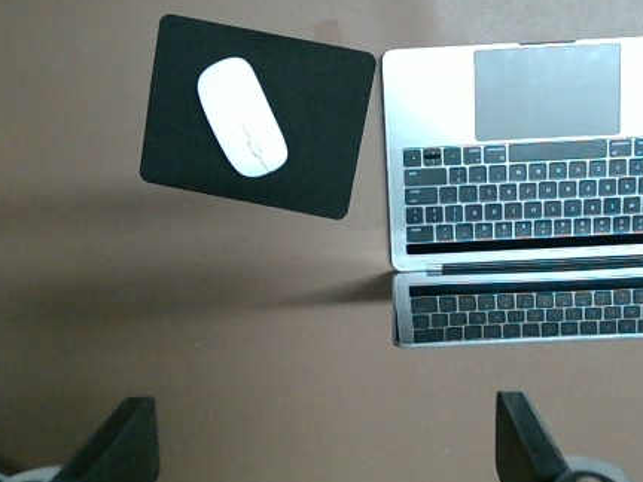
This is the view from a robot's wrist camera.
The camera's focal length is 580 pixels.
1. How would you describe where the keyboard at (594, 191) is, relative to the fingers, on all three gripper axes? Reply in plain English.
22.5 centimeters right, 2.7 centimeters up and 38.3 centimeters forward to reach the keyboard at (594, 191).
